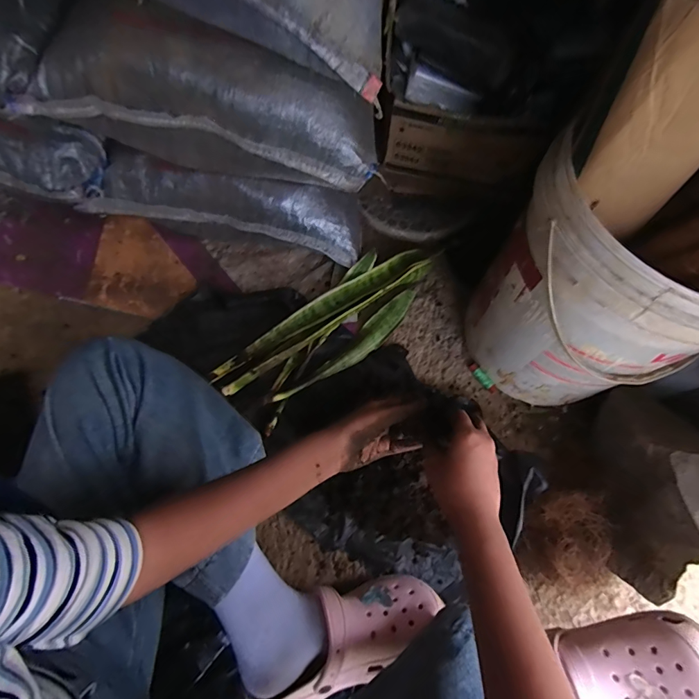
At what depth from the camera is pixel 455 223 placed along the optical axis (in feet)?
2.575

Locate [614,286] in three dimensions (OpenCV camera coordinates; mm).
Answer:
(255, -60, 389)

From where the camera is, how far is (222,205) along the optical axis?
2.168 ft

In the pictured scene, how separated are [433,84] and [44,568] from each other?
2.430ft

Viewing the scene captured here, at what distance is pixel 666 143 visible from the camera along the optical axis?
0.338 meters

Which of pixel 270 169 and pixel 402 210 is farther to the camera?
pixel 402 210

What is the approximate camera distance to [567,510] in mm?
558

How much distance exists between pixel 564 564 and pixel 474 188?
0.616 meters

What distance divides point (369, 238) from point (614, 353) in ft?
1.530

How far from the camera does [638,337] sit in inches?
17.13

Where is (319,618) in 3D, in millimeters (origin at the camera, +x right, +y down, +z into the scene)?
(-36, 317, 477)

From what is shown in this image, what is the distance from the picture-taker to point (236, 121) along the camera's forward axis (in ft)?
1.706

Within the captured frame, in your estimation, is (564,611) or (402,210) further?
(402,210)

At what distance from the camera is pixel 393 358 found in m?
0.686

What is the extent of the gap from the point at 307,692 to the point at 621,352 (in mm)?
533

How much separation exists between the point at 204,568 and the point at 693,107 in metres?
0.639

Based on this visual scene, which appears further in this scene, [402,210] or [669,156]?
[402,210]

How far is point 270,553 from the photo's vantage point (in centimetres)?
57.9

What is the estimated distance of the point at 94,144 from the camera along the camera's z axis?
0.644 meters

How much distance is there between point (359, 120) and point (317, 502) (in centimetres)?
53.4

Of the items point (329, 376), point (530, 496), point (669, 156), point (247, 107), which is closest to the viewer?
point (669, 156)

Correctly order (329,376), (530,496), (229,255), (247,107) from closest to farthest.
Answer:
1. (247,107)
2. (530,496)
3. (329,376)
4. (229,255)

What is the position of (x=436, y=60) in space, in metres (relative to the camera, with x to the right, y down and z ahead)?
(0.131, -0.435, 0.609)
